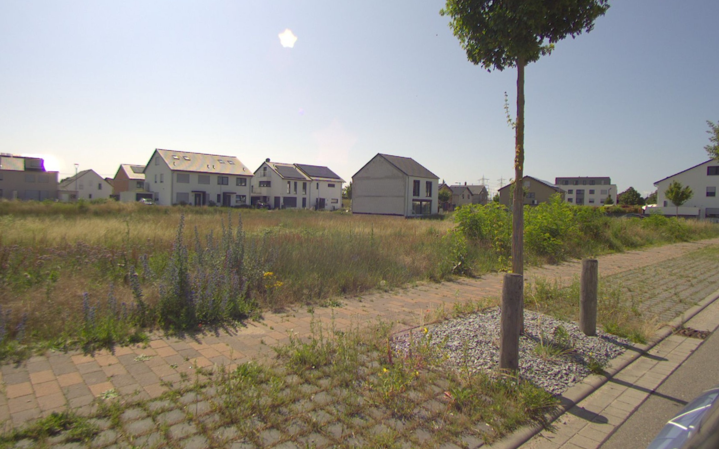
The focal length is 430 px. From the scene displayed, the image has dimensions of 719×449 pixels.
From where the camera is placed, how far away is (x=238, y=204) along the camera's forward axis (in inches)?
2839

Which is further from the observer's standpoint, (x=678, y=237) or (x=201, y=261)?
(x=678, y=237)

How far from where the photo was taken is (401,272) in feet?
25.9

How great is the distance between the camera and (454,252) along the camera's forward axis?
854cm

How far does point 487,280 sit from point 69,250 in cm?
1105

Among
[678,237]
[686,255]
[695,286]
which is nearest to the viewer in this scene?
[695,286]

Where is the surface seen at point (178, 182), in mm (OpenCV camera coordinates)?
(-28028, -6165, 65082)

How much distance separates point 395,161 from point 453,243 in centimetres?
5830

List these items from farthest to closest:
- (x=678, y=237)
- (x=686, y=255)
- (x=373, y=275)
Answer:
(x=678, y=237), (x=686, y=255), (x=373, y=275)

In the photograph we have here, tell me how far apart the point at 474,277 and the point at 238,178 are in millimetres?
68586

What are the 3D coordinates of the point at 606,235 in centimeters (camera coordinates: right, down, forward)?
(867, 35, 1563)

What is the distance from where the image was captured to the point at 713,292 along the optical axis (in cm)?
834

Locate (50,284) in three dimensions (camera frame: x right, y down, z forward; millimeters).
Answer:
(-3394, 640, 4581)

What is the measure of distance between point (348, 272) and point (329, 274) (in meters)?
0.31

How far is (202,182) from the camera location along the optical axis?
67777 millimetres

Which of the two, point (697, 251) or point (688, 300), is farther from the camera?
point (697, 251)

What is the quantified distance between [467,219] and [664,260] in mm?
5926

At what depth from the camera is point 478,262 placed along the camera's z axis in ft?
31.9

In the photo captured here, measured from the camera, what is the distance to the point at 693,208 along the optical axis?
60898 mm

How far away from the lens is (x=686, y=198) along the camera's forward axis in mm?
53487

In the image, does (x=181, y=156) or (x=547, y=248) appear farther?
(x=181, y=156)

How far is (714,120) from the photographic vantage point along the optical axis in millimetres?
19532

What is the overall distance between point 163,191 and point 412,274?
6664 centimetres
